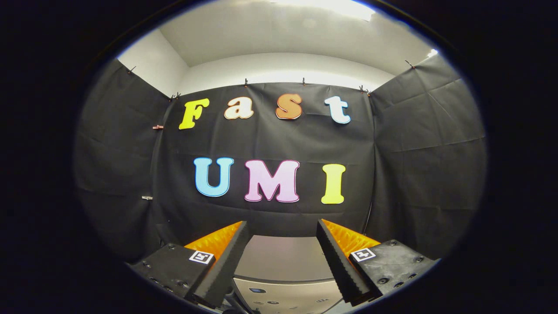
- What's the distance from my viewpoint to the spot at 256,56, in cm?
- about 118.5cm
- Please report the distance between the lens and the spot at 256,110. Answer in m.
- about 0.990m
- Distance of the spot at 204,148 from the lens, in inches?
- about 37.3in
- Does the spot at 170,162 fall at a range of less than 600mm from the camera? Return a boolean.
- false
